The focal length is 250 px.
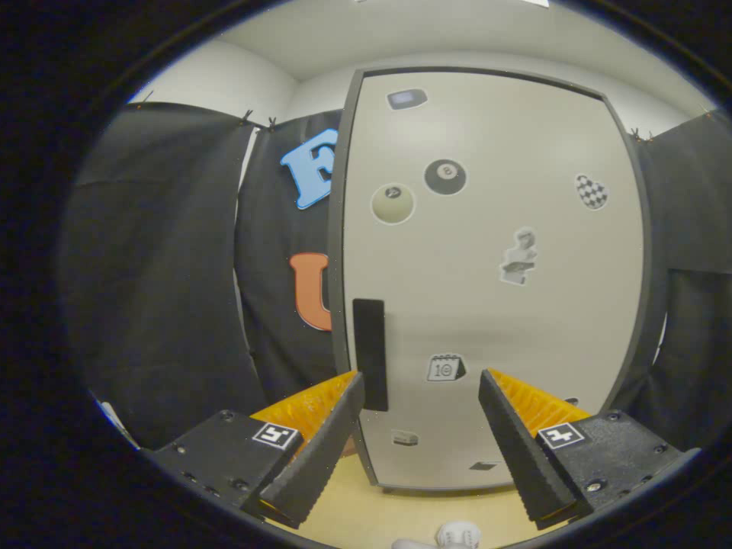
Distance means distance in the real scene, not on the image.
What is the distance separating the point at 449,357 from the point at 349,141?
31.5 centimetres

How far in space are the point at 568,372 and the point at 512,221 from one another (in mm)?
225

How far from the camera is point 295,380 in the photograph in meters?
0.954

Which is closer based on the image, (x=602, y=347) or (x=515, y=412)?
(x=515, y=412)

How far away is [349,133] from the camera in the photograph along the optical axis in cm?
25.9

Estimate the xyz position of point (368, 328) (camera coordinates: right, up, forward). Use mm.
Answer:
(2, -67, 263)

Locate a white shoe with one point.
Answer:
(455, 535)

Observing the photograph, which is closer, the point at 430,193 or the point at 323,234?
the point at 430,193

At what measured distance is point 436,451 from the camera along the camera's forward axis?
26.2 cm

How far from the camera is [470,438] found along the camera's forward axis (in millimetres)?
245

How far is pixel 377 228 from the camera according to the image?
0.256 m

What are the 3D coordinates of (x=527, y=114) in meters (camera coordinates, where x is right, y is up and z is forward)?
(0.175, 0.225, 0.181)

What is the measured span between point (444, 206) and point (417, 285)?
0.321 feet

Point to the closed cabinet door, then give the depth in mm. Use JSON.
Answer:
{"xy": [489, 267], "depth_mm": 223}

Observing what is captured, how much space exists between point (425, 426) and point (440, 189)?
13.35 inches

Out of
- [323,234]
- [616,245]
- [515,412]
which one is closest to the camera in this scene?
[515,412]

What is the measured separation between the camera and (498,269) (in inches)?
8.66

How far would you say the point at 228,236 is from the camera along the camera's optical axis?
0.902 metres

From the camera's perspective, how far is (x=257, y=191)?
3.096ft
